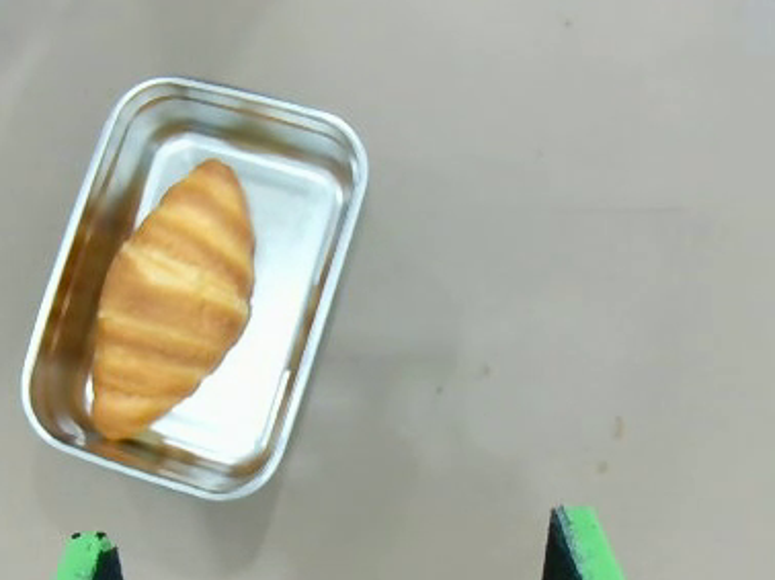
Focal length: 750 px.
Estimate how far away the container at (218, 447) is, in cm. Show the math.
True size ≈ 13.2 cm
Edge pixels: (64, 241), (325, 325)
Size in pixels = √((325 - 64)² + (325 - 241)²) = 274 px
Depth = focal length · true size / size in pixels = 750 · 13.2 / 274 = 36.1 cm
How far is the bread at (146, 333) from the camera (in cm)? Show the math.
True size ≈ 11.9 cm
Edge pixels: (92, 399), (247, 213)
Size in pixels = √((247 - 92)² + (399 - 213)²) = 242 px
Depth = focal length · true size / size in pixels = 750 · 11.9 / 242 = 36.9 cm
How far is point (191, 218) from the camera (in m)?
0.347
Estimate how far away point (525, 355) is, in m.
0.379
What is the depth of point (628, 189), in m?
0.381
